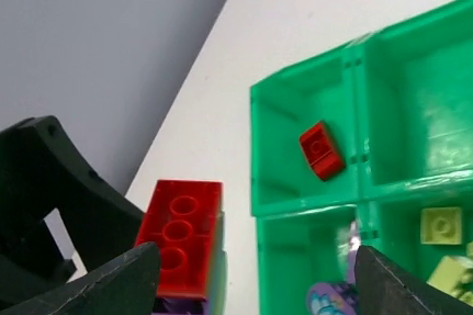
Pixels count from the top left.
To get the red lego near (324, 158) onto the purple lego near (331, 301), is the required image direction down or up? Down.
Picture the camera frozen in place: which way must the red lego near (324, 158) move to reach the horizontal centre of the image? Left.
